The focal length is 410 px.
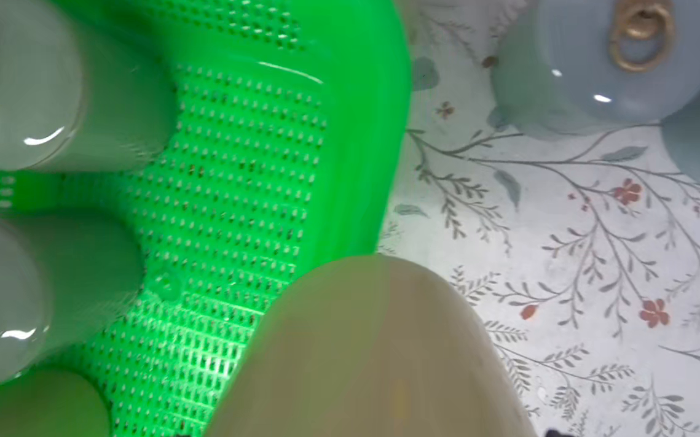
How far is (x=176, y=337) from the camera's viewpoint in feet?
0.956

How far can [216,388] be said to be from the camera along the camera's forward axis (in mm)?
290

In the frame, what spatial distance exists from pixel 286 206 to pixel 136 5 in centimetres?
14.2

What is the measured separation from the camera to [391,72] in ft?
0.576

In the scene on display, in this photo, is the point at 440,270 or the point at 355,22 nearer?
the point at 355,22

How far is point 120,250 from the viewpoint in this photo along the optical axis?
26.7cm

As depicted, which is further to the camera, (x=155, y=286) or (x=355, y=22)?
(x=155, y=286)

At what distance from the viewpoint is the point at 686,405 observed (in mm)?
264

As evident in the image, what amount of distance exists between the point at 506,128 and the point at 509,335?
0.420ft

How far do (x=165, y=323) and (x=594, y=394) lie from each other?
0.976ft

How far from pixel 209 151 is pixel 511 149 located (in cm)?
19.9

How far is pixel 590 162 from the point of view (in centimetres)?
26.0

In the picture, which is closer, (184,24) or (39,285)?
(39,285)

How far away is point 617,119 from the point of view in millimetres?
178

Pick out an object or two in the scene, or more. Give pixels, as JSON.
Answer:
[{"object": "held cream canister", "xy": [356, 327]}]

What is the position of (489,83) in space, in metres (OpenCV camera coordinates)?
(0.090, -0.080, 0.262)

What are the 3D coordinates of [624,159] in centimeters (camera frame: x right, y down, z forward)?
(17.6, -3.5, 25.8)

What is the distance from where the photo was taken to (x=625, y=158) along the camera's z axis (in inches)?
10.15
